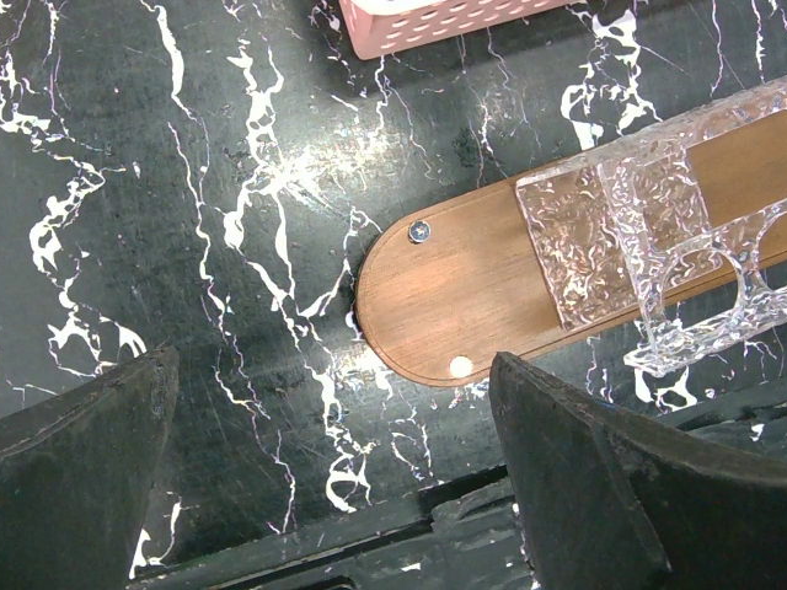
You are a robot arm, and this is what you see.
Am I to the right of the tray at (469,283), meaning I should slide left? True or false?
false
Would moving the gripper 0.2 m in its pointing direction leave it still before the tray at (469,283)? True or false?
false
